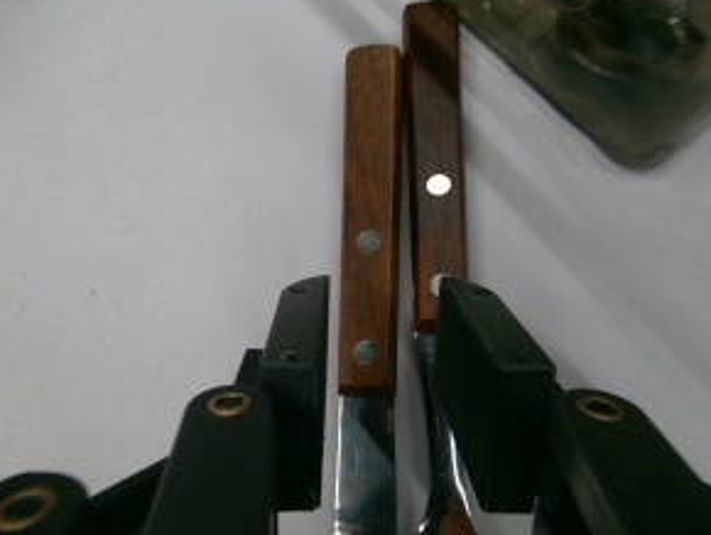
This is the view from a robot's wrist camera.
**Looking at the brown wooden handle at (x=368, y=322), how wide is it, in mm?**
13mm

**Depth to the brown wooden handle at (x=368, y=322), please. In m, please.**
0.109m

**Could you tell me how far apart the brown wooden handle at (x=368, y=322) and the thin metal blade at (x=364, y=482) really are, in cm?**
3.1cm

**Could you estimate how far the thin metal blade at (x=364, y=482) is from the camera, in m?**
0.095m

